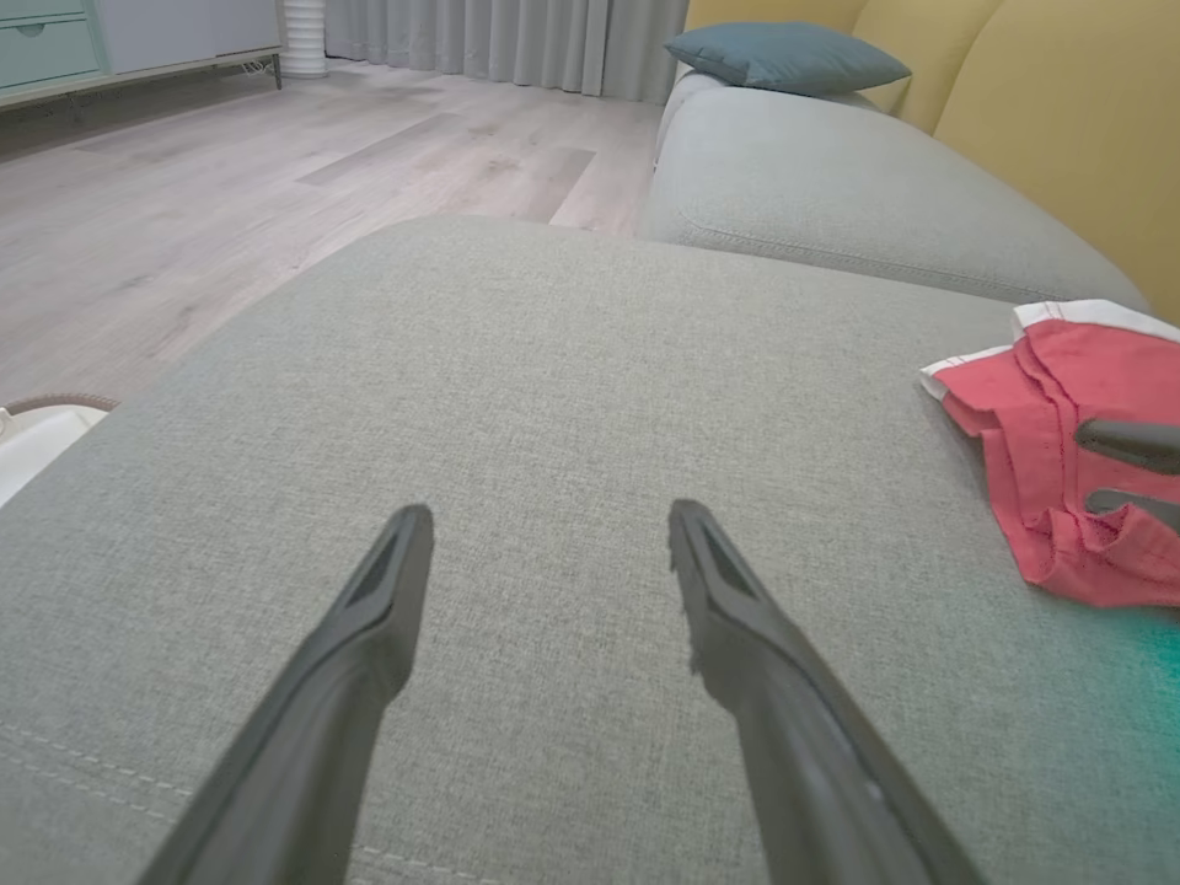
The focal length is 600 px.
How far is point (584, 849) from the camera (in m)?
0.160
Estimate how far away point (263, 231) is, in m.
1.360
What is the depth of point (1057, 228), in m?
0.733
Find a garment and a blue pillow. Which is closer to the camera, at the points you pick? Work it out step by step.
Garment: pixel (1095, 364), depth: about 24.8 cm
Blue pillow: pixel (789, 57), depth: about 144.6 cm
Comparison: 24.8 < 144.6
Answer: garment
